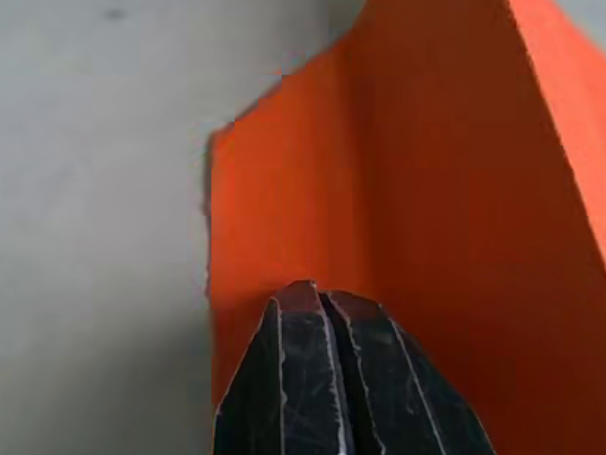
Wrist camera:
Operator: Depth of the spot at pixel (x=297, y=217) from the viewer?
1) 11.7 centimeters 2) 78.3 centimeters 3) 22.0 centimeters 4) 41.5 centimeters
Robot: 1
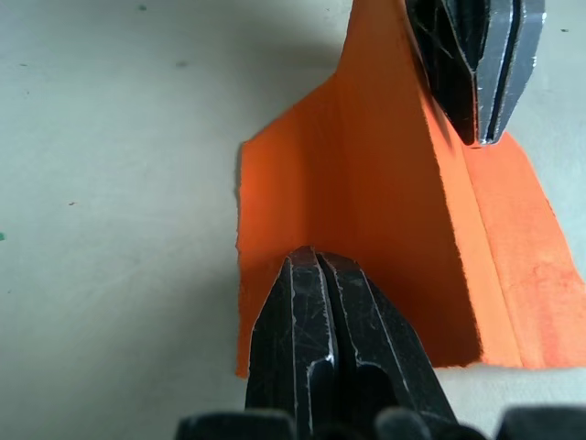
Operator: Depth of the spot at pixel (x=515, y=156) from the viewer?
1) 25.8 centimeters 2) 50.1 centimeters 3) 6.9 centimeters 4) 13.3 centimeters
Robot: 4
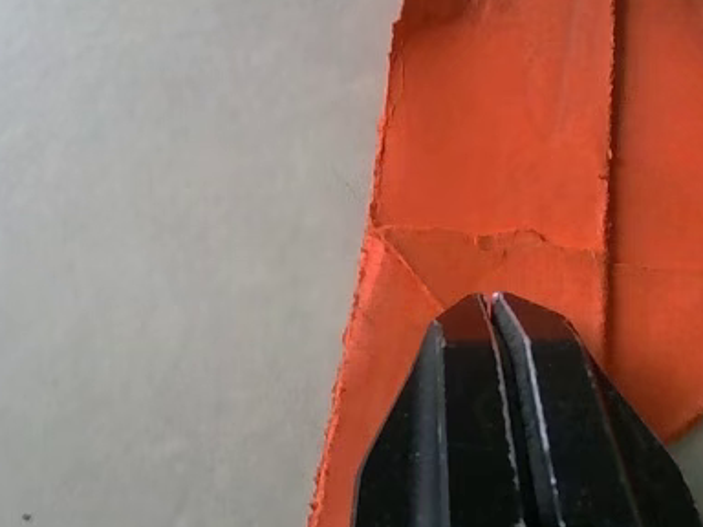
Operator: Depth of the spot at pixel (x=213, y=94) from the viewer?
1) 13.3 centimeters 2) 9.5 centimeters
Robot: 1
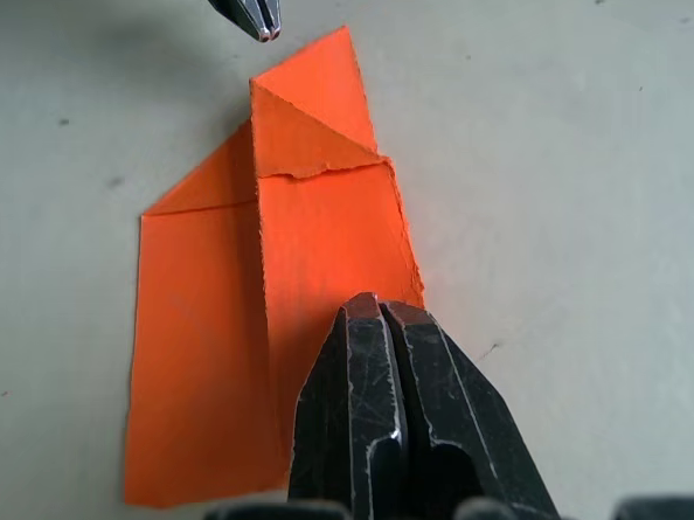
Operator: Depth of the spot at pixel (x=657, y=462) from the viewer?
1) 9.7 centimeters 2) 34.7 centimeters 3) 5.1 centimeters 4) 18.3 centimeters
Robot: 1
